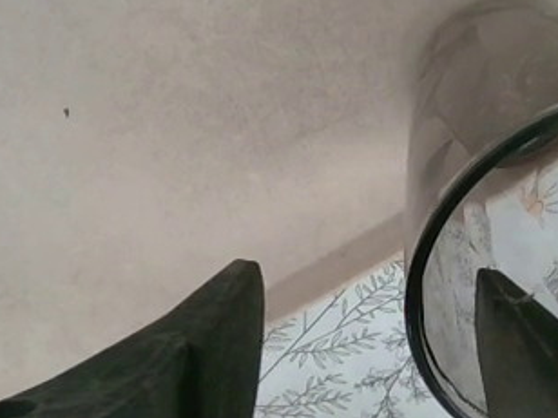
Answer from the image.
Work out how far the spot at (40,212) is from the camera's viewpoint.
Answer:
Approximately 0.288 m.
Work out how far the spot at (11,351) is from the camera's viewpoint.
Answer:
Approximately 0.322 m.
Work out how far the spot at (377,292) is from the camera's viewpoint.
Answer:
Approximately 0.297 m.
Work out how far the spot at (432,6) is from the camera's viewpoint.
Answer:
Approximately 0.237 m.
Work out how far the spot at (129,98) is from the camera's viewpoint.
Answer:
Approximately 0.263 m.
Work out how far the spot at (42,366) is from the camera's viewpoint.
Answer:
Approximately 0.325 m.
